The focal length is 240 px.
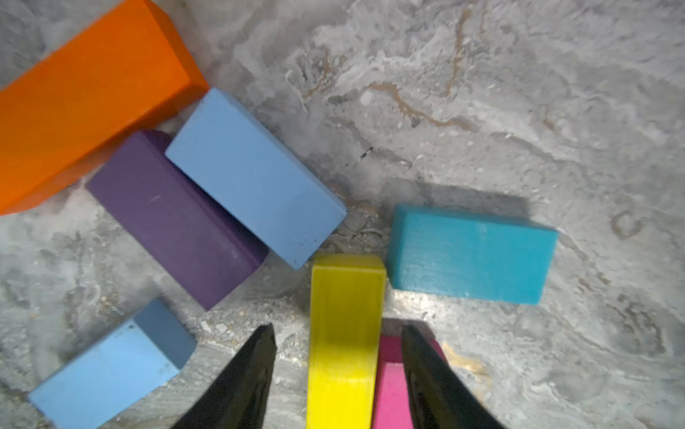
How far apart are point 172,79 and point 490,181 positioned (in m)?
0.12

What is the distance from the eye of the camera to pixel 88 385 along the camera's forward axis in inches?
3.90

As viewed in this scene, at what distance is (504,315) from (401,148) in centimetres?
8.8

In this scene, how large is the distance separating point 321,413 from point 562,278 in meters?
0.12

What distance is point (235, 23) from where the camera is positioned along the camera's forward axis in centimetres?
8.4

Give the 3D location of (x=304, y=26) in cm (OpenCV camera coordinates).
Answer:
(-1.4, -6.4, 8.5)

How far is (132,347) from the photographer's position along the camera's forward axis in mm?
96

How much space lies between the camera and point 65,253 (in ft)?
0.34

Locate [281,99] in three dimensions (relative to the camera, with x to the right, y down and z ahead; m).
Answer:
(-0.023, -0.041, 0.090)

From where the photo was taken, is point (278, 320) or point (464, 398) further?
point (278, 320)

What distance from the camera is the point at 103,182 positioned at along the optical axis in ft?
0.27

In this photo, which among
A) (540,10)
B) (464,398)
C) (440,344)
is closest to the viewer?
(464,398)

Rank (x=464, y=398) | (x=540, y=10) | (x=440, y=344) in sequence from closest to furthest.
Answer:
1. (x=464, y=398)
2. (x=540, y=10)
3. (x=440, y=344)

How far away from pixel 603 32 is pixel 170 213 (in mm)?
170

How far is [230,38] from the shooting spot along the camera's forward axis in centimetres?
8.5

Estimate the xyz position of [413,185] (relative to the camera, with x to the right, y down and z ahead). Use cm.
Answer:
(2.9, -1.2, 10.0)

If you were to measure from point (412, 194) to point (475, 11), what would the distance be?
66 mm

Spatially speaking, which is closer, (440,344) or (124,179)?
(124,179)

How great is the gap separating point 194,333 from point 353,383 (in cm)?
7.5

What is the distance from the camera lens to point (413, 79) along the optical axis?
0.298 ft

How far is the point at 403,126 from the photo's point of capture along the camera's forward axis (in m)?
0.10

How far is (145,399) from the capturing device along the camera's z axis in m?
0.12
